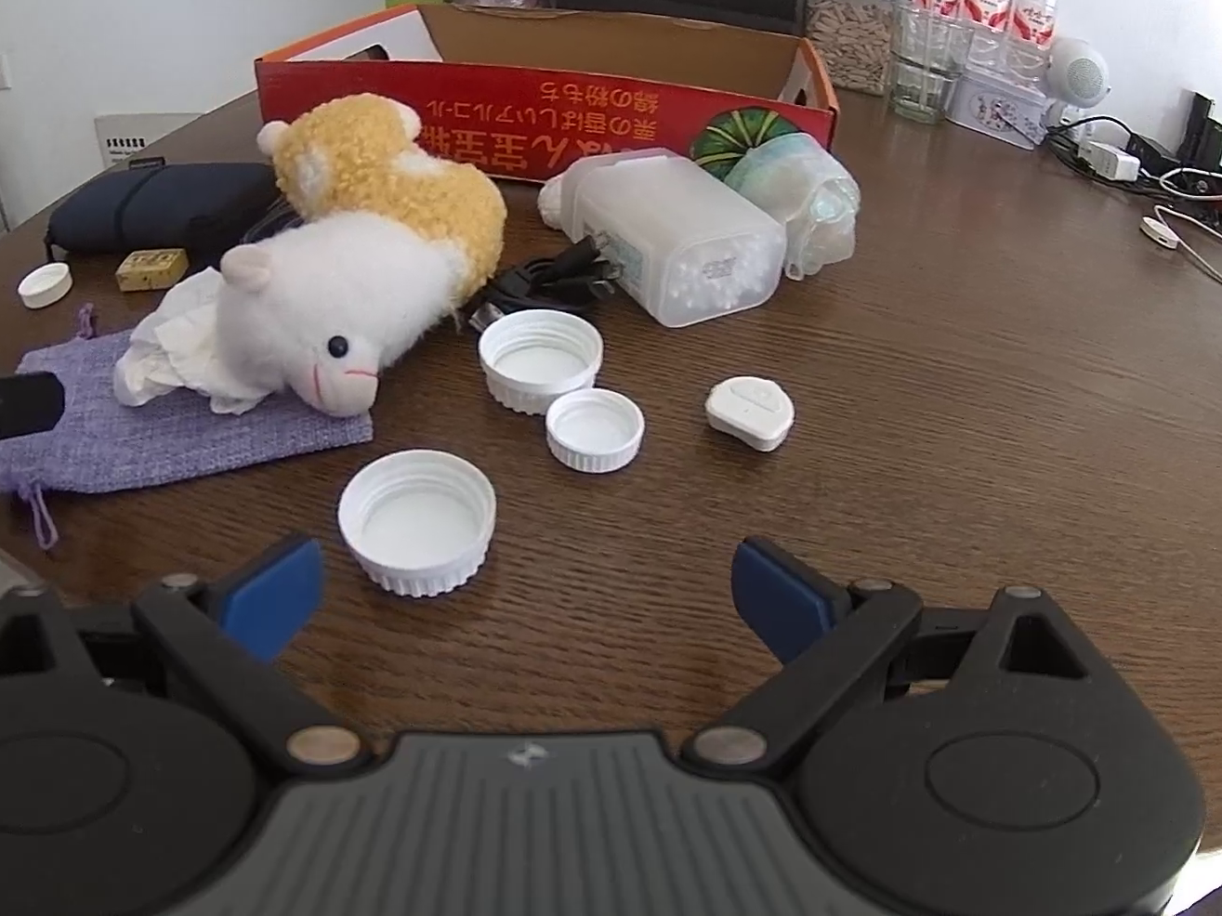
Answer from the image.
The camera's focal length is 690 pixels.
If a tool must reach the dark pouch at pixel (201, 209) from the side facing the wide white plastic cap at pixel (417, 515), is that right or left, from the camera's view?
Answer:
right
If the photo were rotated 180 degrees, would the yellow-and-white plush toy be to the left or right of the dark pouch?
Answer:
left
If the lens is focused on the wide white plastic cap at pixel (417, 515), should I tell the photographer to turn the focus farther or nearer to sharpen the dark pouch?
Answer:
farther
Suppose I mirror this picture across its vertical axis. Would the yellow-and-white plush toy then appear on the left or right?
Answer:
right
